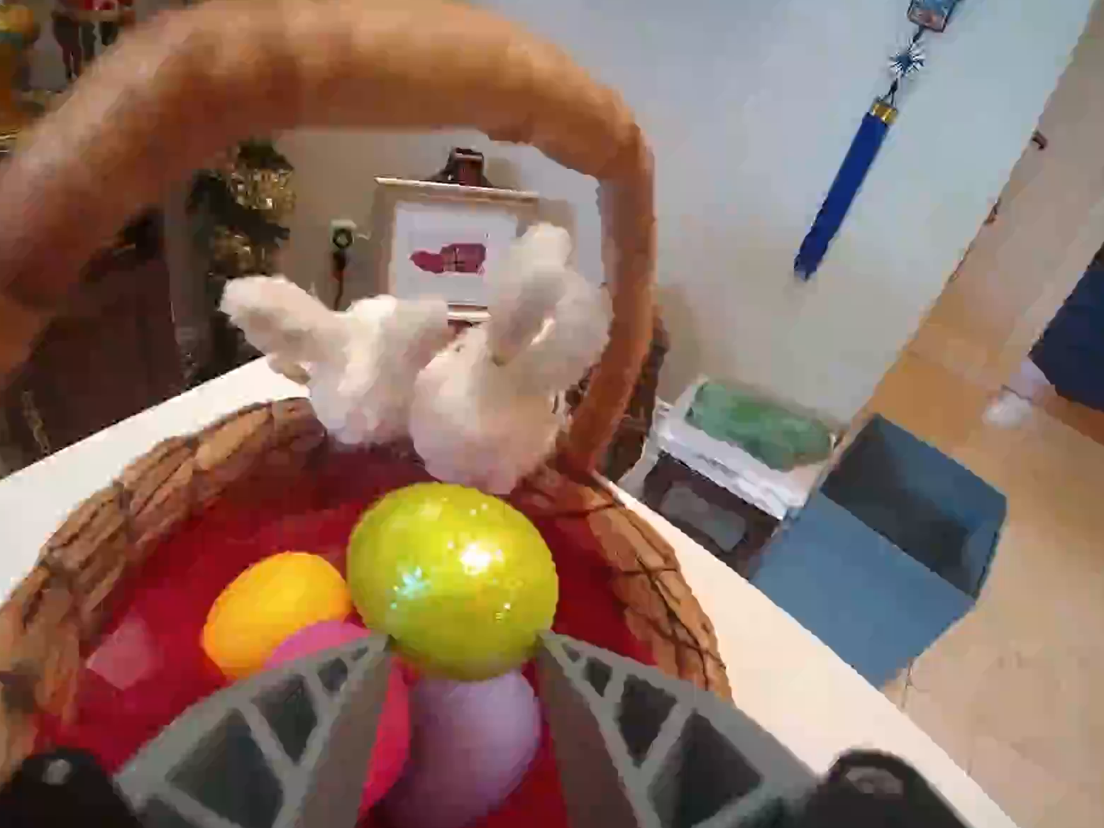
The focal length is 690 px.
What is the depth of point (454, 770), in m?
0.17
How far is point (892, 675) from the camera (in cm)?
122.5
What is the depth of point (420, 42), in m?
0.07
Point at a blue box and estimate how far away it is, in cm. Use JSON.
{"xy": [882, 559], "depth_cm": 113.1}
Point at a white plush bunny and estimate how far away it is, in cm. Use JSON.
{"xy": [485, 422], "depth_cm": 23.4}
